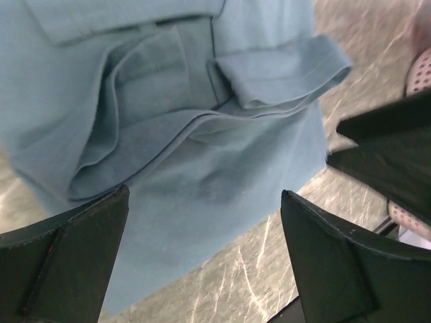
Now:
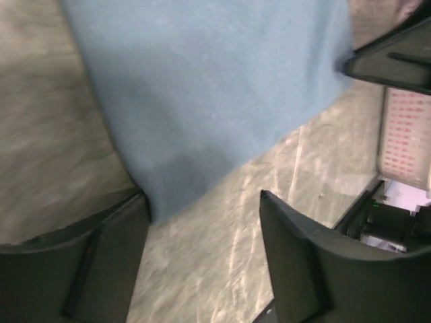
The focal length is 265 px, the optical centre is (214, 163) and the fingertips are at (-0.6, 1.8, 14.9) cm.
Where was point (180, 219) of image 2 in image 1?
[139, 300]
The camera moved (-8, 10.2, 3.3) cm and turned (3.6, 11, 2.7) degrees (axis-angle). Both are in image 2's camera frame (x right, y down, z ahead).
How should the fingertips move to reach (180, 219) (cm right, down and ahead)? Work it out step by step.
In image 1: (139, 300)
Lens distortion: small
Corrected for the turn = (139, 300) rotated by (-3.6, -11, -2.7) degrees = (84, 339)
Disparity in y = 339 − 219 = 120 px
Pixels from centre = 339 − 163 = 176 px
Depth = (focal length × move down − pixels from centre × move ahead) ÷ disparity = (265 × 10.2 − 176 × 3.3) ÷ 120 = (2703 − 580.8) ÷ 120 = 2122.2 ÷ 120 = 17.7 cm
Right of the camera = (x − centre x) × depth ÷ focal length = (180 − 214) × 17.7 ÷ 265 = -2.3 cm
Down from the camera = (y − centre y) × depth ÷ focal length = (219 − 163) × 17.7 ÷ 265 = 3.7 cm
Offset = (right, down, depth) − fingertips = (-2.3, 3.7, 17.7) − (-0.6, 1.8, 14.9) = (-1.7, 1.9, 2.8) cm
Between the fingers? no
